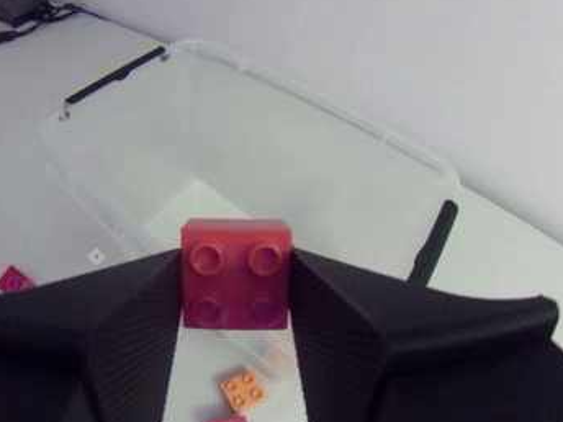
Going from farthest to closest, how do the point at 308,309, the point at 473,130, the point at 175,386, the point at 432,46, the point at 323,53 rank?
the point at 323,53, the point at 473,130, the point at 432,46, the point at 175,386, the point at 308,309

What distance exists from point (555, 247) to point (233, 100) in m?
0.505

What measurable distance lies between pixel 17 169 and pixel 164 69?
287mm

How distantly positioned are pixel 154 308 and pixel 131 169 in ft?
1.003

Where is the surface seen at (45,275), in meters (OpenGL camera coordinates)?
(-0.252, -0.079, -0.342)

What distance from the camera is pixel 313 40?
0.494m

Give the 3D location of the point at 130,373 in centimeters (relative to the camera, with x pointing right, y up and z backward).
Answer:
(-2.5, -3.0, -5.7)

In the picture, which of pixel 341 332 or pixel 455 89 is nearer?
pixel 341 332

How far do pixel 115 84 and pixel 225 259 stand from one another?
24.3cm

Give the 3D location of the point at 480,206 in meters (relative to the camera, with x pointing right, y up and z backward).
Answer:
(0.284, -0.003, -0.479)

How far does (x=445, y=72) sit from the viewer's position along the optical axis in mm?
425

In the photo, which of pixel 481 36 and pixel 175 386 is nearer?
pixel 175 386

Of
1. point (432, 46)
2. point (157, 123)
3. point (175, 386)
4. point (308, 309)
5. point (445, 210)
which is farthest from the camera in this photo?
point (432, 46)

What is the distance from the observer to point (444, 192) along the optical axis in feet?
0.821

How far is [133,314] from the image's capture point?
0.059 meters

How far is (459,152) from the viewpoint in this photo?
0.493m

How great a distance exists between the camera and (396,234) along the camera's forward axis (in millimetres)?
319

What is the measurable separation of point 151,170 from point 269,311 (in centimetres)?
30.9

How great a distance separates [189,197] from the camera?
0.432 meters

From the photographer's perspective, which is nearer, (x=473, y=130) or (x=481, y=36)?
(x=481, y=36)

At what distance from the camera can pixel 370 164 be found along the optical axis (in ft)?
0.970

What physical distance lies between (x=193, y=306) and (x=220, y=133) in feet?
0.980

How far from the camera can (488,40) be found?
1.190ft
